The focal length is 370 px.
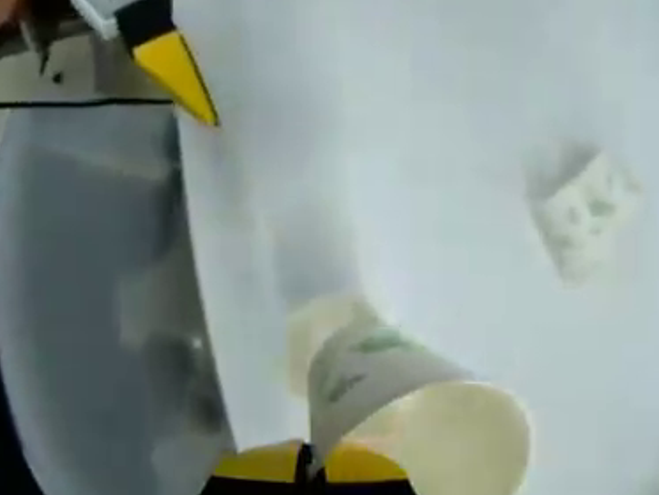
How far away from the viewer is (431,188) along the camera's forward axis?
1.097 ft

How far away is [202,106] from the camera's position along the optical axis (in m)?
0.146

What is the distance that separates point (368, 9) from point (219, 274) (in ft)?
1.041

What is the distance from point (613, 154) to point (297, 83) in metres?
0.373

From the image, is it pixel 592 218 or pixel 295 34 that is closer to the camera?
pixel 592 218

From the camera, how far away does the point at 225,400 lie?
32.1 centimetres

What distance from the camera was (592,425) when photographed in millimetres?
325

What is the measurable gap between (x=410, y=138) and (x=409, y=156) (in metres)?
0.018

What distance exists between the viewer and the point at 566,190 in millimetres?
291

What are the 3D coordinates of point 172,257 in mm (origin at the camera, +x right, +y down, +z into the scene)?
(-153, 8, 341)

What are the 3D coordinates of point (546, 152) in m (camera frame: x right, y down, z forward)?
(0.230, -0.103, 0.340)

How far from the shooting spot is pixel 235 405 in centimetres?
32.0

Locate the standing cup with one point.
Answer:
(317, 338)

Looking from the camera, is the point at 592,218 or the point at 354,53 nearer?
the point at 592,218

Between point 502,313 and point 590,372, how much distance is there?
148 mm

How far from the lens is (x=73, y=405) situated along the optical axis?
0.730ft

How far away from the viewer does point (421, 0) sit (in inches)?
13.67

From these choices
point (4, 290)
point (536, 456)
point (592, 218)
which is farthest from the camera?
point (536, 456)
